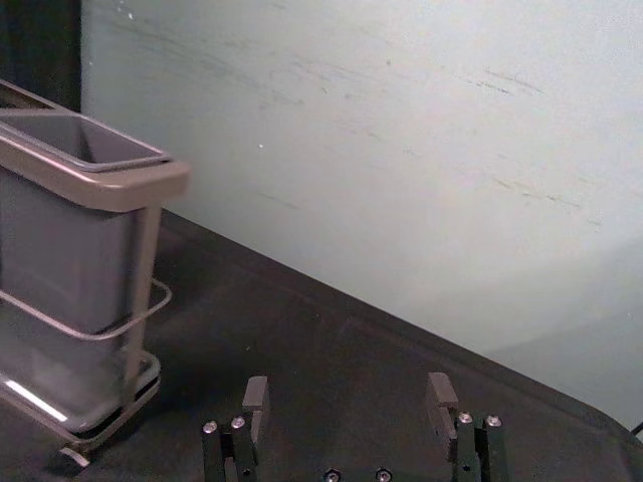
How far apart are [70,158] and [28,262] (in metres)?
0.07

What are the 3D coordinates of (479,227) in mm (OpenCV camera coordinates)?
(272, -25, 678)

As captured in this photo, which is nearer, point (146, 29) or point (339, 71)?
point (339, 71)

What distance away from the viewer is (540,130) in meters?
0.59

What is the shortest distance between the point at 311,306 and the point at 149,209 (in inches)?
10.07

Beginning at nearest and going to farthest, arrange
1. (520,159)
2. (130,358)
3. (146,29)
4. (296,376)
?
(130,358)
(296,376)
(520,159)
(146,29)

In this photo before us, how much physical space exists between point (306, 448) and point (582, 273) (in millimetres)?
592

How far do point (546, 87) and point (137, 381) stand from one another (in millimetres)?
634

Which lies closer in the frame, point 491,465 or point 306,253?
point 491,465

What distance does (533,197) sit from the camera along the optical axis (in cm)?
63.2

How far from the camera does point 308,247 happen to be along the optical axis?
0.80 m

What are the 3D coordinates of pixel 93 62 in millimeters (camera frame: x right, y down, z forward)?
(-466, -368, 804)

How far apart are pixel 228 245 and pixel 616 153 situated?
0.57 m

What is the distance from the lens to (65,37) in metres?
0.76

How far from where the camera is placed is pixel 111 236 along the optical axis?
183 mm

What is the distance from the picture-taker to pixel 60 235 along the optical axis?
181 mm

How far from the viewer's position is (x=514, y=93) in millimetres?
588

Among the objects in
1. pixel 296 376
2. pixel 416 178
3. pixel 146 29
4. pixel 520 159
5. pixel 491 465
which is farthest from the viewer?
pixel 146 29

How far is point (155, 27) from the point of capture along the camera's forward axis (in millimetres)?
733

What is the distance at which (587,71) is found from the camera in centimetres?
55.0

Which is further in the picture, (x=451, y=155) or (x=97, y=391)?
(x=451, y=155)

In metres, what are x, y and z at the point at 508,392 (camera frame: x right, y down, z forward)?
(0.184, 0.147, 0.385)

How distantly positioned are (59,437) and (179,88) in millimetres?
693
